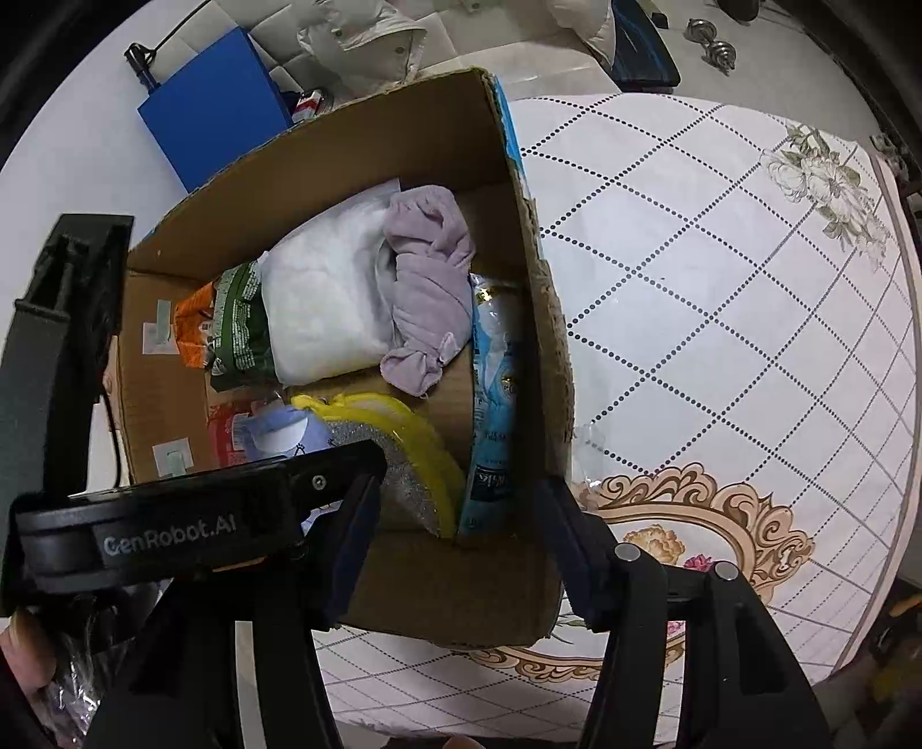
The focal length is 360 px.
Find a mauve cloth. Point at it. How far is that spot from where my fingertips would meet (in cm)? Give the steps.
Where the fingertips would meet: pixel (460, 489), depth ≈ 12.9 cm
Mauve cloth: pixel (427, 235), depth ≈ 18.3 cm
Ahead = object depth − fingertip depth = 18.3 − 12.9 = 5.4 cm
Right of the fingertips ≈ -1.8 cm
Down from the fingertips ≈ -12.3 cm
Total distance = √(ahead² + right² + down²) = √(5.4² + (-1.8)² + (-12.3)²) = 13.6 cm
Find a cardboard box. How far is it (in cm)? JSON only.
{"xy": [446, 128], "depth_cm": 15.0}
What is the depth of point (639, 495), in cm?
21.5
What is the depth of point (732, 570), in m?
0.062
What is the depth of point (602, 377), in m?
0.215
